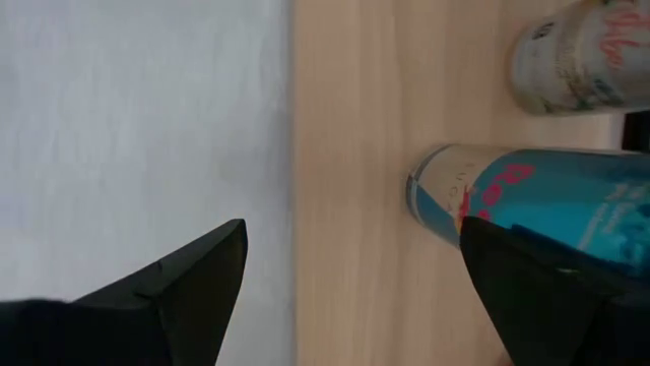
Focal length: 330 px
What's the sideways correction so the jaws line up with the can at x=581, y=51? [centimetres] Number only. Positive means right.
10.2

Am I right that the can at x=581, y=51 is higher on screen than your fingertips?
yes

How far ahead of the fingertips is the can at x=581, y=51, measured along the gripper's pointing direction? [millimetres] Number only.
58

